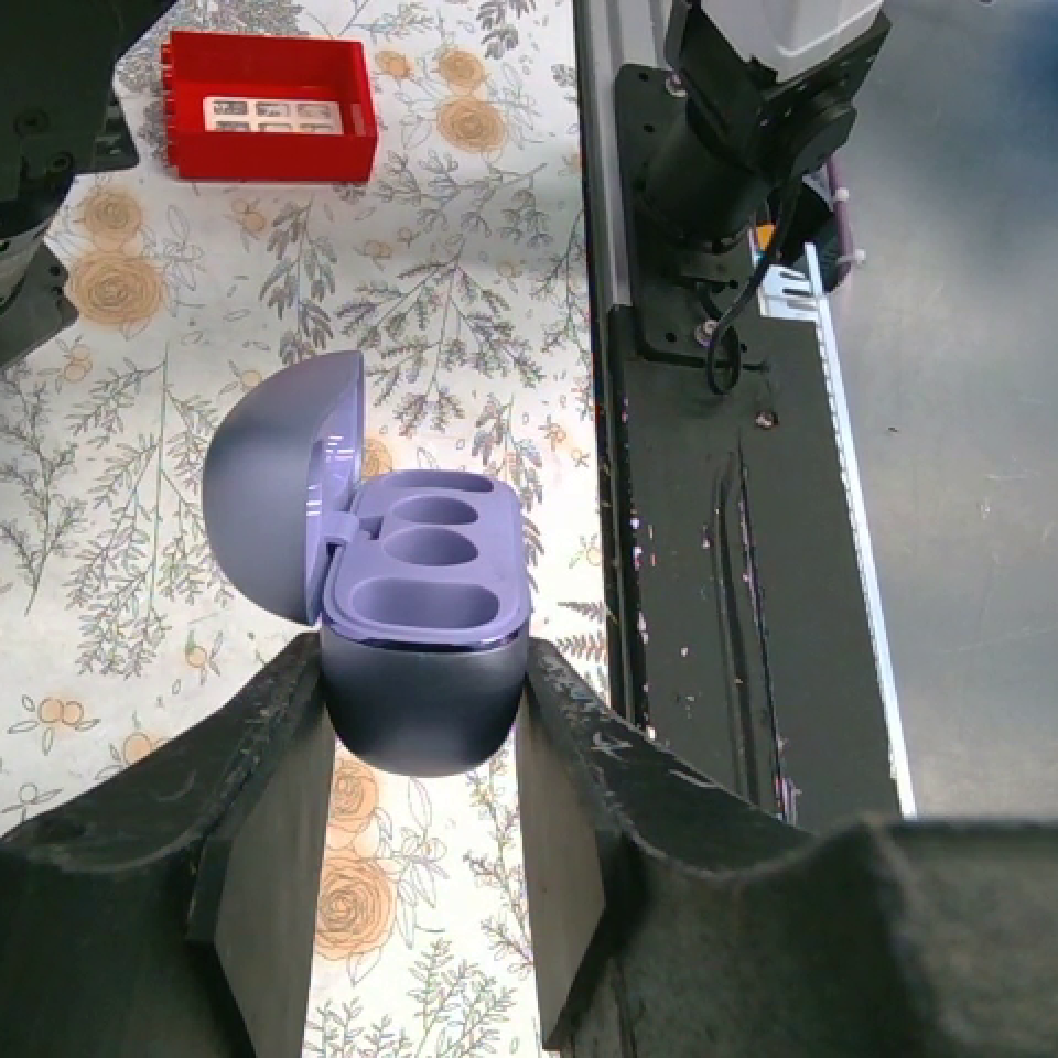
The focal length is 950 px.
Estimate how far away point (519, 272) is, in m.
0.493
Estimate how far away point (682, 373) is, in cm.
48.7
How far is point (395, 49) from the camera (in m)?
0.531
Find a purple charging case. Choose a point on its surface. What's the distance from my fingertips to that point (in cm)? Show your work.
Where the fingertips would meet: at (422, 658), depth ≈ 14.9 cm
Purple charging case: at (382, 560), depth ≈ 12.7 cm
Forward = object depth − fingertip depth = 12.7 − 14.9 = -2.2 cm
Right of the fingertips ≈ -0.5 cm
Down from the fingertips ≈ -1.6 cm
Straight-line distance = √(forward² + right² + down²) = √((-2.2)² + (-0.5)² + (-1.6)²) = 2.8 cm
